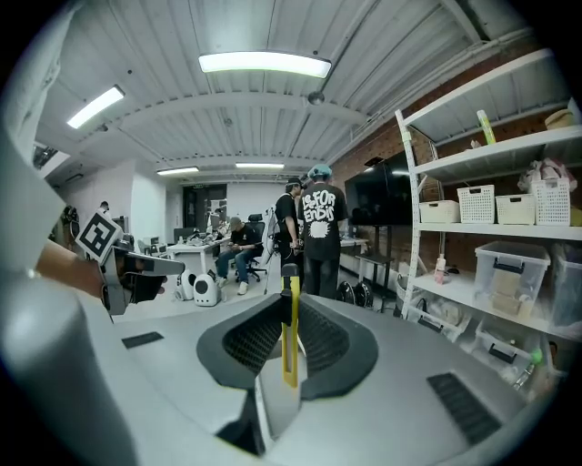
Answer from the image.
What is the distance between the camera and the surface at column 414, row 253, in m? about 0.861 m
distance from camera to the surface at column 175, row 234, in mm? about 1785 mm
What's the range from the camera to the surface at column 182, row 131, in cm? about 192.1 cm
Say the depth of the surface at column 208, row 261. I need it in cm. about 363.0 cm
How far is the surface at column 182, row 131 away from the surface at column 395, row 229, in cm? about 417.6 cm
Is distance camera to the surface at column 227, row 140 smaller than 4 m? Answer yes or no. yes
